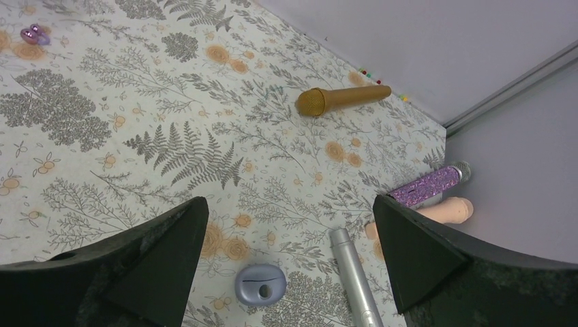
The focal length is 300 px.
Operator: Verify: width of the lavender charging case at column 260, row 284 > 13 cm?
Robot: no
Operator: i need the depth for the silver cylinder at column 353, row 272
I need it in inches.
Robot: roughly 15.9 in
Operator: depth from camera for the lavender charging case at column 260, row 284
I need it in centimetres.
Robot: roughly 34.9 cm
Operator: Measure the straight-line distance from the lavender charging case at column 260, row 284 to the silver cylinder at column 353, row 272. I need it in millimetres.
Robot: roughly 133 mm
